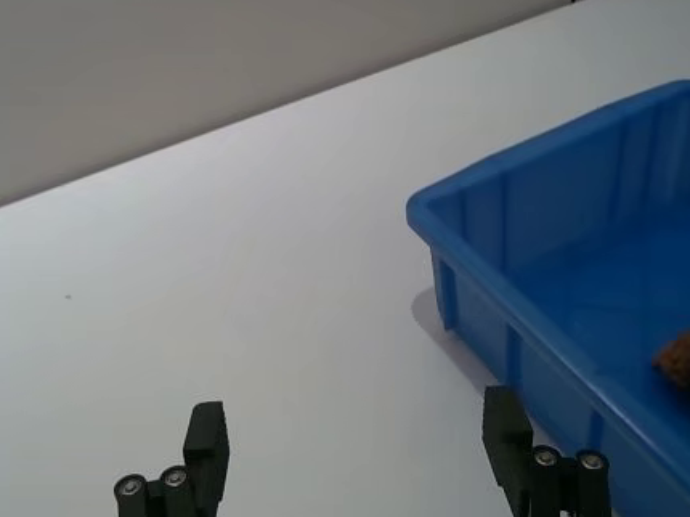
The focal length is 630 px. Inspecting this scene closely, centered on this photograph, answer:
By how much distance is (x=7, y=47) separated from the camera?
38.7 centimetres

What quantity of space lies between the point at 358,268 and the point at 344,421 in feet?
0.310

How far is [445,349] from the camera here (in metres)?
0.307

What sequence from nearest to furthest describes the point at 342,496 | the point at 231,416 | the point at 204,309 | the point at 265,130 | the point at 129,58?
the point at 342,496
the point at 231,416
the point at 204,309
the point at 129,58
the point at 265,130

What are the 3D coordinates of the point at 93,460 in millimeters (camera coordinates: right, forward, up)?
(-109, 278, -87)

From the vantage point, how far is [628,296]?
30.9 cm

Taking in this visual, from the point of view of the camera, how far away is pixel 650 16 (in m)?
0.541

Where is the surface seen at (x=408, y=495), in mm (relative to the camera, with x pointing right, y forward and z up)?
(24, 257, -92)

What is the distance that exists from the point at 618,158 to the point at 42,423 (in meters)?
0.305

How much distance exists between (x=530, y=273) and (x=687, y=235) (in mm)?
90

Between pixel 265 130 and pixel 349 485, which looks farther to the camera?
pixel 265 130

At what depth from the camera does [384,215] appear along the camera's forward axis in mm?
382

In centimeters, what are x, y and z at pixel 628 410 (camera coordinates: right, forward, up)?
(8.3, 19.3, -4.4)

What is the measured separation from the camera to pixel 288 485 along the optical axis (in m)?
0.263

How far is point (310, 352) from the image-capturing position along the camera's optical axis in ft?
1.021

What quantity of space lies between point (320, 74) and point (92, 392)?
1.035ft

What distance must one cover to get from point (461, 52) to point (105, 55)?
29.4 cm

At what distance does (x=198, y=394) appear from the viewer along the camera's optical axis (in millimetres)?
298

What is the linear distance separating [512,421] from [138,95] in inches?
14.75

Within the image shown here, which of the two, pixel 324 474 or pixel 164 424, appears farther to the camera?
pixel 164 424

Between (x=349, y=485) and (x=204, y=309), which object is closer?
(x=349, y=485)

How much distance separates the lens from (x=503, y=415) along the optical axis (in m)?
0.174

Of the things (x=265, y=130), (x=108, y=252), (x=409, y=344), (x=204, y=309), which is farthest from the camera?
(x=265, y=130)
